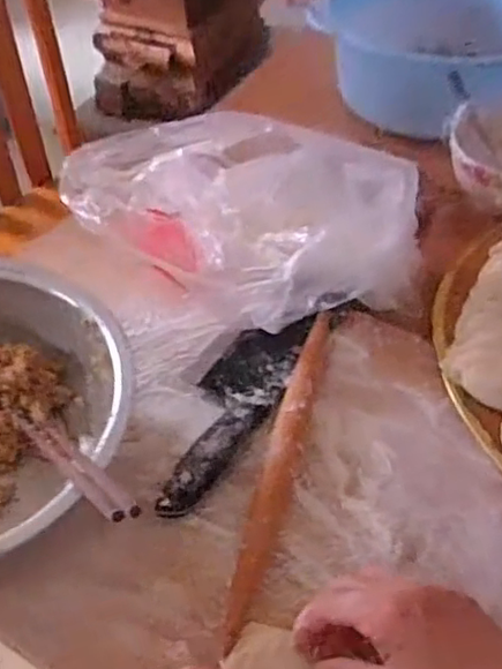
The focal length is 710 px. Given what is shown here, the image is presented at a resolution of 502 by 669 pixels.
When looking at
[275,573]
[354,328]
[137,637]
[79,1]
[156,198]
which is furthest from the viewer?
[79,1]

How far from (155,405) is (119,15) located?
193.5 cm

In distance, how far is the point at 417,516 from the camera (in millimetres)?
489

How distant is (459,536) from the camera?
47.7 centimetres

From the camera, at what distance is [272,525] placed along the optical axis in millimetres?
470

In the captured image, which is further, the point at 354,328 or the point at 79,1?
the point at 79,1

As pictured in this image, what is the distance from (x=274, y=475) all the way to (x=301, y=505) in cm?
3.1

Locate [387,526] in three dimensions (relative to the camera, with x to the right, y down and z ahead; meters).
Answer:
(0.095, 0.136, 0.484)

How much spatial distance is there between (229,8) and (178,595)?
6.612 ft

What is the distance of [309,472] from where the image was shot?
51.2cm

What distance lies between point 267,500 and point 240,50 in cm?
197.6

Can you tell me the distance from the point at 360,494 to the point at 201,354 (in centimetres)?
17.5

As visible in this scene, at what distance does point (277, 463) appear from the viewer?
49.2cm

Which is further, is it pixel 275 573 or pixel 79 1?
pixel 79 1

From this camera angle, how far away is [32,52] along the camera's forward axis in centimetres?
134.5

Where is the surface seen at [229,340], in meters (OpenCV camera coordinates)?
(-0.019, 0.010, 0.600)

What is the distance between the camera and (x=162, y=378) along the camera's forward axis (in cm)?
57.6

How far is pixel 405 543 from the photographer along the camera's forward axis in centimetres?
47.4

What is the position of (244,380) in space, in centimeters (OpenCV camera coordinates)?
(-0.6, 4.0, 56.9)

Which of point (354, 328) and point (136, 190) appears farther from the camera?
point (136, 190)

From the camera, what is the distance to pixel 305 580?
45.2cm

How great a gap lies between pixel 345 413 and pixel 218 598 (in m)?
0.192

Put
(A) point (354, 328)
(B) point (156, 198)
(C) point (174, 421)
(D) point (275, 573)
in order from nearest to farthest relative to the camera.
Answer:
(D) point (275, 573), (C) point (174, 421), (A) point (354, 328), (B) point (156, 198)
